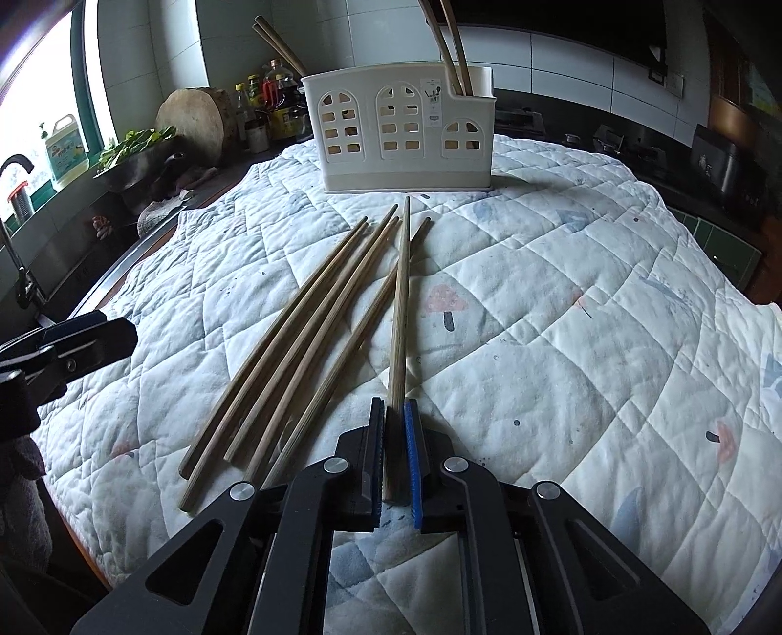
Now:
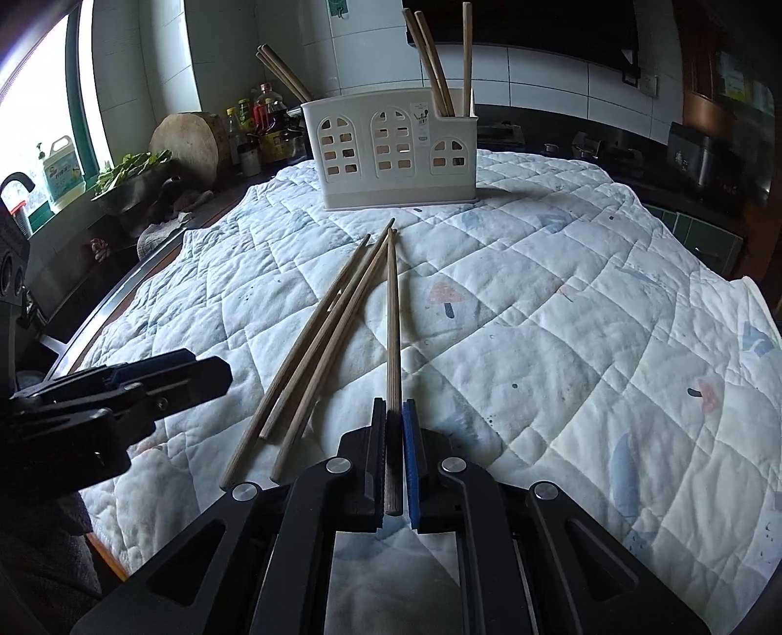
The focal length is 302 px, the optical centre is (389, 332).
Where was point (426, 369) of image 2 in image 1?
[415, 393]
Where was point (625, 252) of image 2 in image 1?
[650, 260]
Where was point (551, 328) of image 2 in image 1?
[566, 350]
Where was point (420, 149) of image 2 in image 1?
[430, 129]
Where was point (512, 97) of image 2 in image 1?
[534, 84]
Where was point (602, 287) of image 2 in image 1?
[625, 302]
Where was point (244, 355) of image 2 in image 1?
[218, 358]
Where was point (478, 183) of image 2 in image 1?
[493, 171]
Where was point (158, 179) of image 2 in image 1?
[161, 155]
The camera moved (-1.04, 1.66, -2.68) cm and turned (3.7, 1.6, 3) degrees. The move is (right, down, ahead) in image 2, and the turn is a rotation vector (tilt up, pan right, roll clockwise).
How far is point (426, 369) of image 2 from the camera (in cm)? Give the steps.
Match in image 1: (415, 393)
Lens distortion: small
Corrected for the turn = (415, 393) rotated by (-3.7, -1.6, -3) degrees = (411, 412)
Shift in y = 412 − 369 = 43 px
Pixels from centre = 412 − 332 = 80 px
Depth = (focal length × move down − pixels from centre × move ahead) / shift = (302 × 1.66 − 80 × (-2.68)) / 43 = (501.32 − (-214.4)) / 43 = 715.72 / 43 = 16.6 cm
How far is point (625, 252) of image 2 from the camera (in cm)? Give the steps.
Match in image 1: (650, 260)
Lens distortion: too large to triangulate
Depth by eye ≈ 23.0 cm
